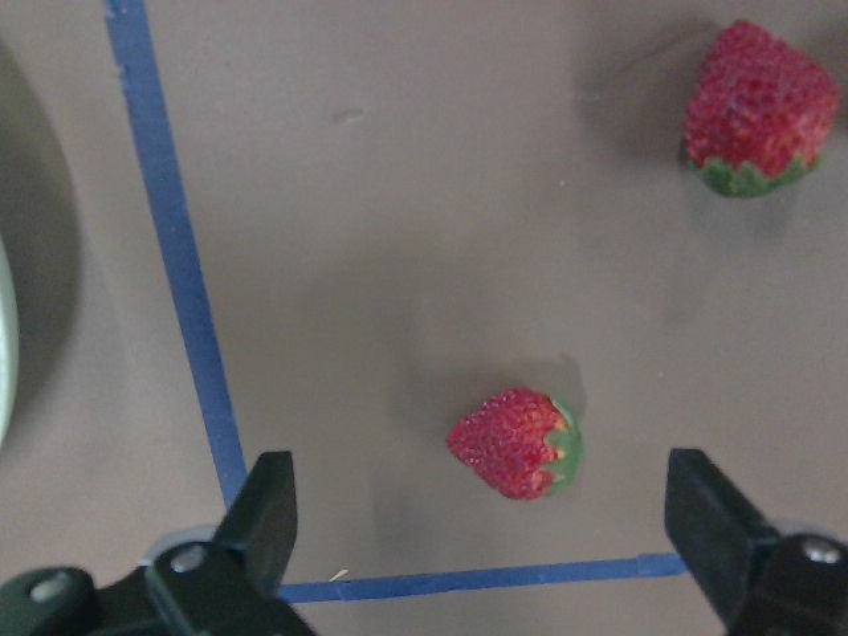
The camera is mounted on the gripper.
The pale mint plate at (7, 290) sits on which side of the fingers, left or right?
Left

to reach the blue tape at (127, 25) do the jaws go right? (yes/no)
No

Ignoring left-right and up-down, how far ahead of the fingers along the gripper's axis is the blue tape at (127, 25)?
Around 0.2 inches

